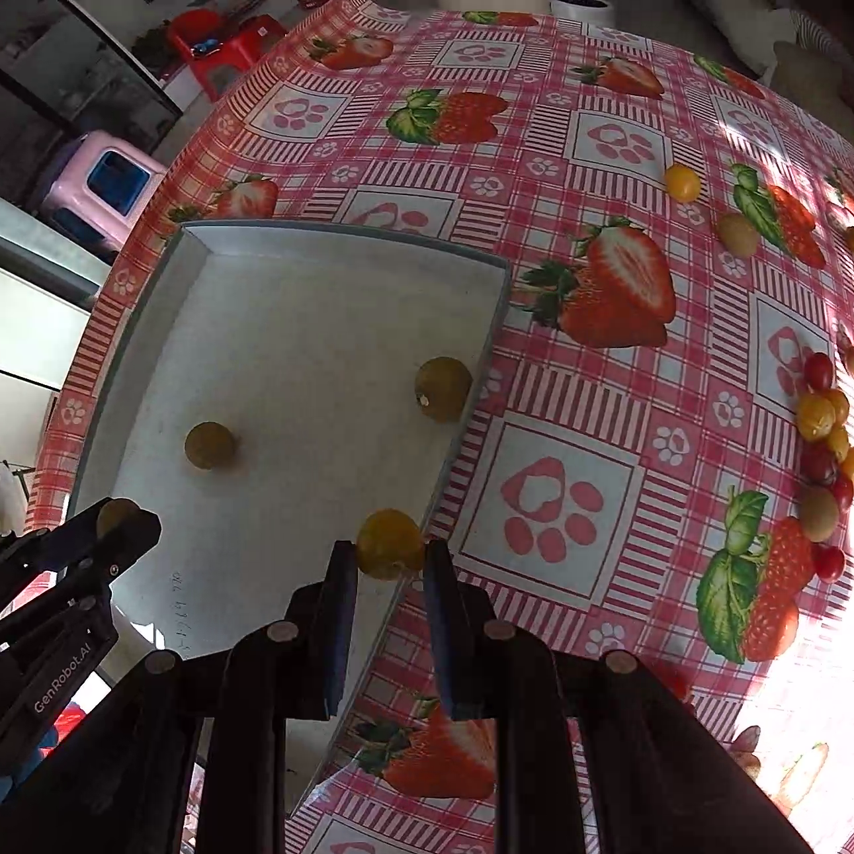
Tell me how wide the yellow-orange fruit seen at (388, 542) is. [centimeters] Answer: 2.0
